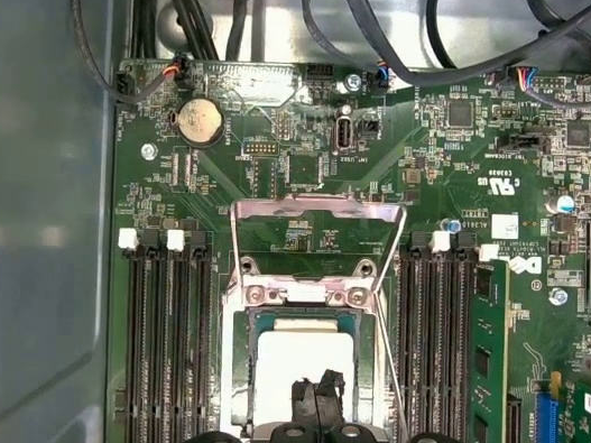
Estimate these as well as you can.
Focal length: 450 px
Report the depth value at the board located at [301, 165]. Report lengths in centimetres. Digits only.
20.9
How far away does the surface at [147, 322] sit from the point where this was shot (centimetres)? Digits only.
20.3
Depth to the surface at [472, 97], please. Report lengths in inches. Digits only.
8.4
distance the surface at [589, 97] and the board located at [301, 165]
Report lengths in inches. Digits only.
5.7
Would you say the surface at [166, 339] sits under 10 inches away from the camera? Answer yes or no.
Yes.
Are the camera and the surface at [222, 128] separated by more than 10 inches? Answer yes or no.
No.
